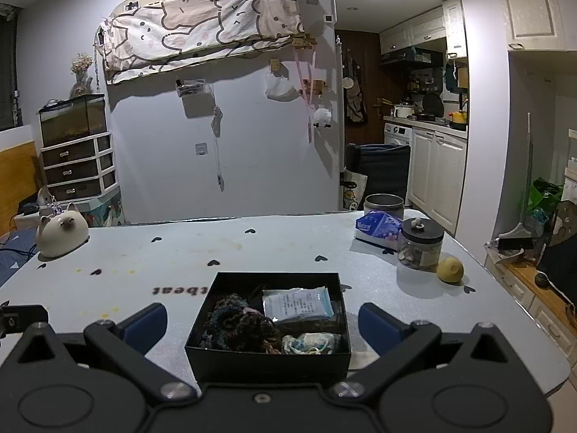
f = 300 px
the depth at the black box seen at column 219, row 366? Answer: I'd say 32.7 centimeters.
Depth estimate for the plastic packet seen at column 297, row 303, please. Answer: That's 41.4 centimeters.
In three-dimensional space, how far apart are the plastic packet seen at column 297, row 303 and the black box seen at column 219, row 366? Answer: My estimate is 14.5 centimeters.
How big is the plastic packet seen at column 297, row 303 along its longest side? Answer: Maybe 9.5 centimeters.
